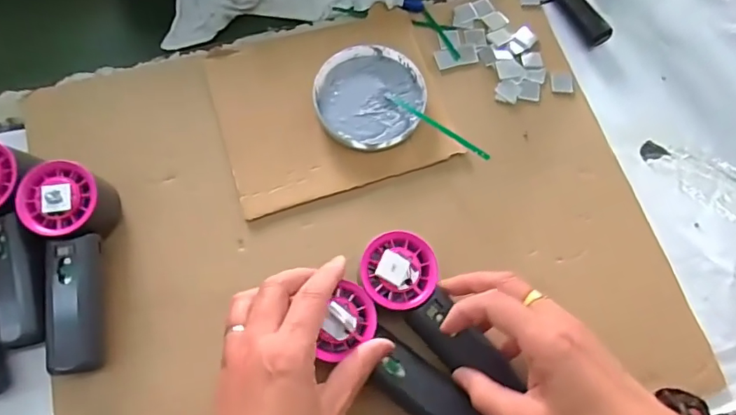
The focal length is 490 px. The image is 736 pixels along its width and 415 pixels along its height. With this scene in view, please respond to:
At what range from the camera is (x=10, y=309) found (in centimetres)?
36.5

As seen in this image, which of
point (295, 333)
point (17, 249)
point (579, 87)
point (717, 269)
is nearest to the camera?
point (295, 333)

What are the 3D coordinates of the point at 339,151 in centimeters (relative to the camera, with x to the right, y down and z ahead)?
(-2.5, -5.0, 44.1)

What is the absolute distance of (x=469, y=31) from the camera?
49.1 cm

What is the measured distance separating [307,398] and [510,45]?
1.249 feet

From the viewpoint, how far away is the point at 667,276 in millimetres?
419

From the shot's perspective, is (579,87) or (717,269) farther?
(579,87)

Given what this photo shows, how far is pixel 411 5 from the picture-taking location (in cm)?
49.8

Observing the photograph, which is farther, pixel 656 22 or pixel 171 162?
pixel 656 22

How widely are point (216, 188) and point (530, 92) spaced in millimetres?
306

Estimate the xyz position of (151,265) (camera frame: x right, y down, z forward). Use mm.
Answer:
(-178, 47, 403)

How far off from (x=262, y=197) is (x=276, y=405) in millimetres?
199

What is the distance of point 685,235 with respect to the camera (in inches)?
16.98

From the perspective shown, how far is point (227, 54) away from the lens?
46.9 centimetres

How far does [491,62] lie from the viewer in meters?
0.477

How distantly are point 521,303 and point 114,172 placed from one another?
0.350 metres

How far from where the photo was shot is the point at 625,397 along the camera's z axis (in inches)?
11.31

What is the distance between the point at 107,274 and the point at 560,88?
43.7cm

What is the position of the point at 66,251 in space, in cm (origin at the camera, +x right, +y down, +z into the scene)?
(-22.7, 3.3, 37.0)

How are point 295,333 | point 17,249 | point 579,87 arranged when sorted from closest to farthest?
point 295,333, point 17,249, point 579,87

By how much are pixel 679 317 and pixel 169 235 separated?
0.433m

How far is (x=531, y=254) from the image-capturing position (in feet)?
1.387

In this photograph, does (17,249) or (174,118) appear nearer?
(17,249)
